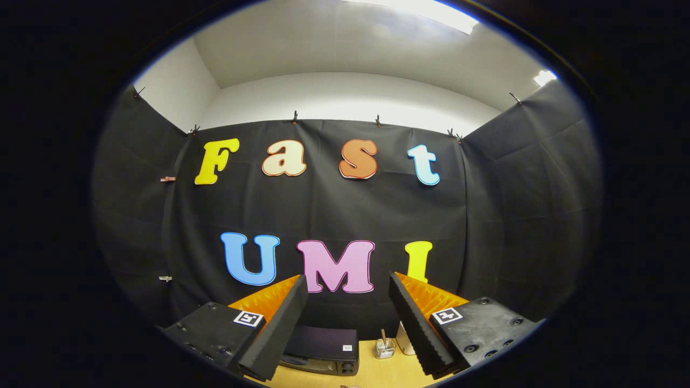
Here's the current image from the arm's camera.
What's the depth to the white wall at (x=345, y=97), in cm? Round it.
The depth is 169 centimeters.
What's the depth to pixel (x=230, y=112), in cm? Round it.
The depth is 155 centimeters.
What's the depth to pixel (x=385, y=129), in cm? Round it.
The depth is 103 centimeters.
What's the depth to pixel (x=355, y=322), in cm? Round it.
The depth is 69 centimeters.
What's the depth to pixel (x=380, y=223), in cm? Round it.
The depth is 85 centimeters.
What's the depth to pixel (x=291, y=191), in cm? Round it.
The depth is 85 centimeters.
